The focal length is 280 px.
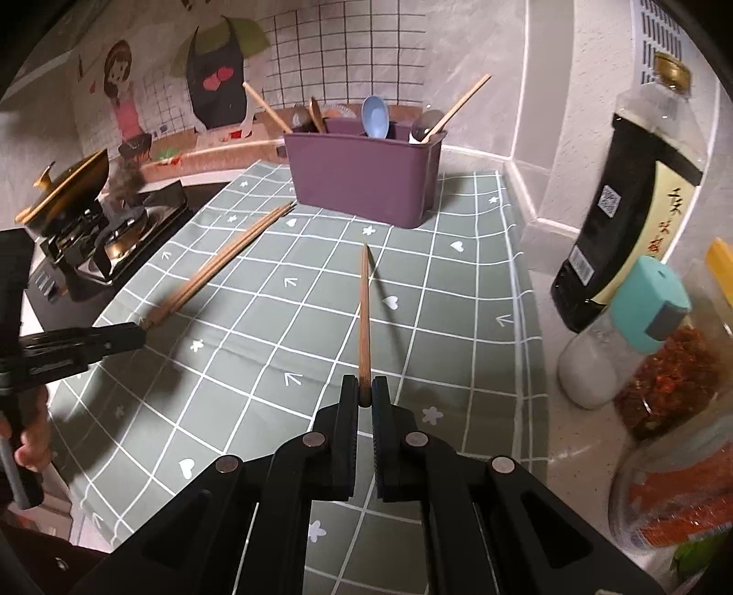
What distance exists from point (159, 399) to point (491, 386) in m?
0.26

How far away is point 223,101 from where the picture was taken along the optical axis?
1.279 ft

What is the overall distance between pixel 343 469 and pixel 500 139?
465mm

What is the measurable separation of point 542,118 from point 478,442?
32.9 centimetres

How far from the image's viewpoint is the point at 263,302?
0.25 metres

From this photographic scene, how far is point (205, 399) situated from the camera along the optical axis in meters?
0.18

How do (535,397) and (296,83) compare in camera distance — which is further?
(296,83)

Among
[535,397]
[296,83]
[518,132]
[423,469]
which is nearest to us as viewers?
[423,469]

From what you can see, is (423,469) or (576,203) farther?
(576,203)

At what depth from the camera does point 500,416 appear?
166 mm

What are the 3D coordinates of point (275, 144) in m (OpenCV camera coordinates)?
(-0.168, -0.311, 0.443)

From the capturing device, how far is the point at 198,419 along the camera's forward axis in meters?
0.17

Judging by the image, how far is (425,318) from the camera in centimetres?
23.0

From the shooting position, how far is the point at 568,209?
0.709ft

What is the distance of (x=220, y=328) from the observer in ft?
0.75

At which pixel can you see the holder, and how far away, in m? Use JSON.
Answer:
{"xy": [367, 176], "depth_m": 0.286}

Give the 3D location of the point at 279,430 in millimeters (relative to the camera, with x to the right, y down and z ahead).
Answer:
(-57, 80, 170)
